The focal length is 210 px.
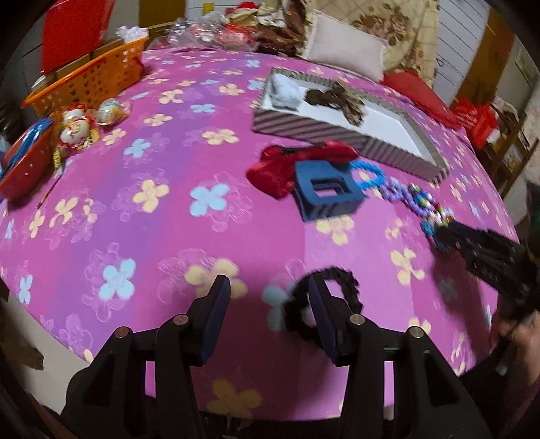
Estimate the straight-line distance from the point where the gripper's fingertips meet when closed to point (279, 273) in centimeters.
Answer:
2.8

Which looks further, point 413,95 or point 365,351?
point 413,95

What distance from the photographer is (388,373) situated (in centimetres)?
11.9

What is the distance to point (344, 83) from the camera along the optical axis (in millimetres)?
327

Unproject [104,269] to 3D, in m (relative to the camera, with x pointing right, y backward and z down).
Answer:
(-0.140, -0.131, 0.036)

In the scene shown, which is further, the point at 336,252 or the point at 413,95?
the point at 413,95

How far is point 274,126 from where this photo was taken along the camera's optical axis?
23.6 cm

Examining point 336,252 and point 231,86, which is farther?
point 231,86

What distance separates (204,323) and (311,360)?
94mm

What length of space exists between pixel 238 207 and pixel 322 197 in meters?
0.074

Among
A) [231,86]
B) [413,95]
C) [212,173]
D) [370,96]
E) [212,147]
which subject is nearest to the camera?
[212,173]

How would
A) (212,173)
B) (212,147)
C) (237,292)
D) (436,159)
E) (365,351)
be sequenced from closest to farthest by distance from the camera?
(365,351) < (237,292) < (212,173) < (212,147) < (436,159)

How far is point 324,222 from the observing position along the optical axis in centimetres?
18.9

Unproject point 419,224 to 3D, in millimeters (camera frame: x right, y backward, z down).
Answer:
(188, -213, -3)

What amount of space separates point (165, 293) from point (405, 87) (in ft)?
3.368

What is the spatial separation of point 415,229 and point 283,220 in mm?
166

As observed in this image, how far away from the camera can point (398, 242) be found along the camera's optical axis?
192 millimetres

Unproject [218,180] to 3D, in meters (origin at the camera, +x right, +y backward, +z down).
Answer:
(-0.051, -0.198, -0.046)

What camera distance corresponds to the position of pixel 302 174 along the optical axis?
0.599 feet

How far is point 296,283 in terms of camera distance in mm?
155

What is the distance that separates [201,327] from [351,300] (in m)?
0.120

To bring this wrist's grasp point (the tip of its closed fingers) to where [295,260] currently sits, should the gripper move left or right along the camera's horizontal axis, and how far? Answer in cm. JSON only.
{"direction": "right", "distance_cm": 2.0}

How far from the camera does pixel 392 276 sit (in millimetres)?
170

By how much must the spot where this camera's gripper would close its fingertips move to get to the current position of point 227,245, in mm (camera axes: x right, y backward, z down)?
(-34, -33, -20)

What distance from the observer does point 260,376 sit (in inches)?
4.50

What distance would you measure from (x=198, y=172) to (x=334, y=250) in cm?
15.3

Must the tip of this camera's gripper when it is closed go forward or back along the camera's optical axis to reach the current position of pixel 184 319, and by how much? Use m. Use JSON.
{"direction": "back", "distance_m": 0.057}
